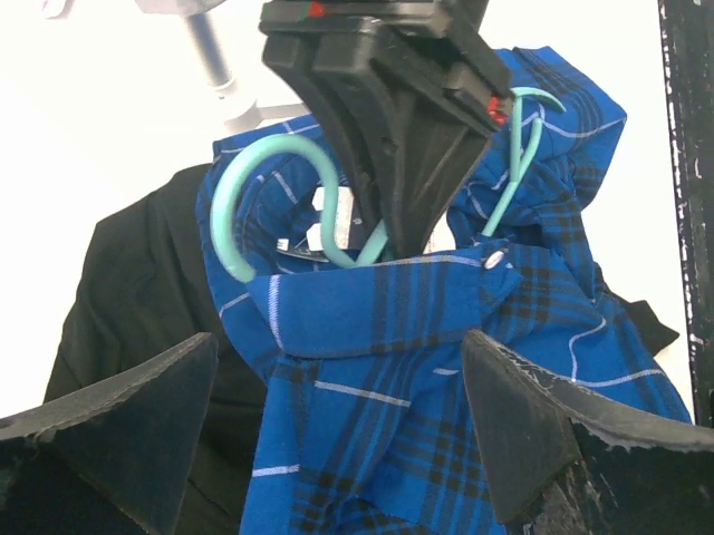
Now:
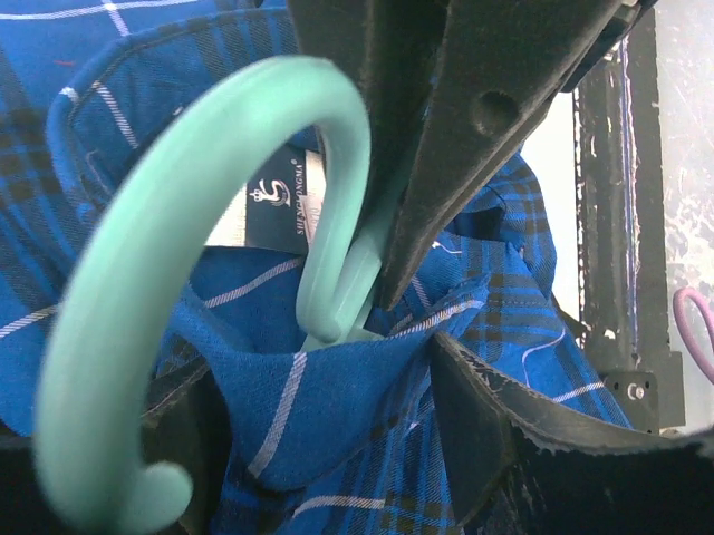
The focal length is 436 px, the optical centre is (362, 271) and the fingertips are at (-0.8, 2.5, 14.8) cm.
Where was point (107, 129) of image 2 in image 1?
[279, 194]
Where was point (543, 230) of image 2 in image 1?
[580, 239]
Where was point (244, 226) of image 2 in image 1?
[348, 238]
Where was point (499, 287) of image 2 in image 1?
[545, 278]
